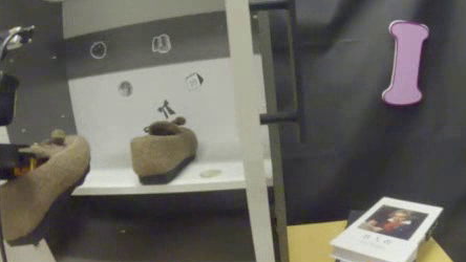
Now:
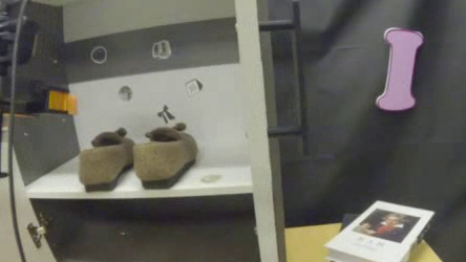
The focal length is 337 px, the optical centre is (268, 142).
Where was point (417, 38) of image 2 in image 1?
[422, 31]
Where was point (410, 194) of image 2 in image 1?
[418, 190]
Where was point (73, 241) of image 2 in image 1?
[72, 239]
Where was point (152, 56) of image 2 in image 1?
[152, 50]
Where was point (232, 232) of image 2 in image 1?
[232, 229]
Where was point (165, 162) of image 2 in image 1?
[162, 157]
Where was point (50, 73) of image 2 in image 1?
[49, 70]
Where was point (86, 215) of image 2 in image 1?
[83, 212]
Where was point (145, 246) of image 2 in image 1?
[144, 244]
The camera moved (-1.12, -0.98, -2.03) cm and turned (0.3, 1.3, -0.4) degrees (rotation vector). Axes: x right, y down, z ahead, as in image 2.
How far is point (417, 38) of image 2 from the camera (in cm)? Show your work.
In image 1: (422, 31)
Lens distortion: too large to triangulate
Depth ≈ 95.0 cm
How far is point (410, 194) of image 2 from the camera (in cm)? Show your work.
In image 1: (418, 190)
Lens distortion: too large to triangulate
Depth ≈ 107.8 cm
